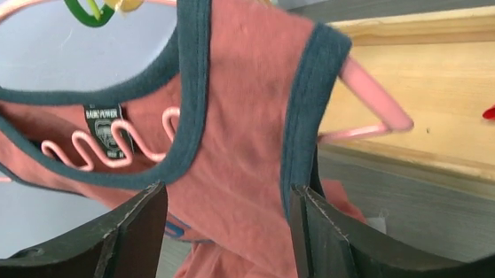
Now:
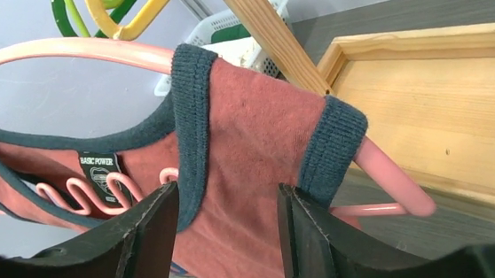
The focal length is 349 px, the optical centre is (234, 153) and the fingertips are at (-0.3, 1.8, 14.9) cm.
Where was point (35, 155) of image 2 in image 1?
[41, 113]
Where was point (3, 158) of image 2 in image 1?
[10, 119]
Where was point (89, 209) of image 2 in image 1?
[92, 164]
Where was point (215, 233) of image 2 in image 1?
[213, 173]
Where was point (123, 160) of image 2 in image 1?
[127, 112]
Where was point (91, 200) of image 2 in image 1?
[95, 154]
